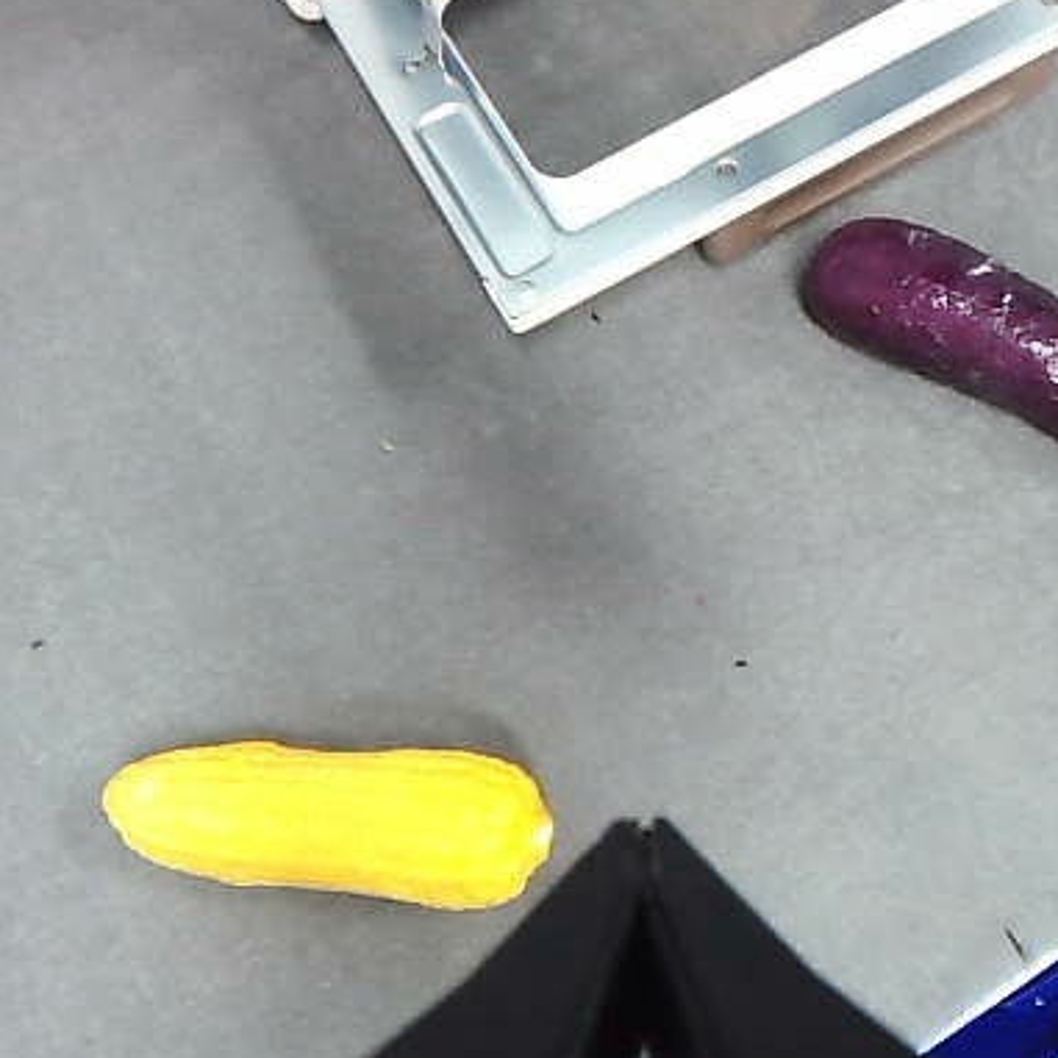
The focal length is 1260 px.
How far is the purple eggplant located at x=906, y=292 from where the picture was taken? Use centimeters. about 40cm
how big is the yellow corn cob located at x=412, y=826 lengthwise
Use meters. about 0.13m
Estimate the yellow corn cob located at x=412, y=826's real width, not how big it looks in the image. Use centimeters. about 4cm
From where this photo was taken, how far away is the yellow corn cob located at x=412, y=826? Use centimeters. about 35cm
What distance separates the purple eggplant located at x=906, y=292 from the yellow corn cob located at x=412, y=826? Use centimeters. about 22cm
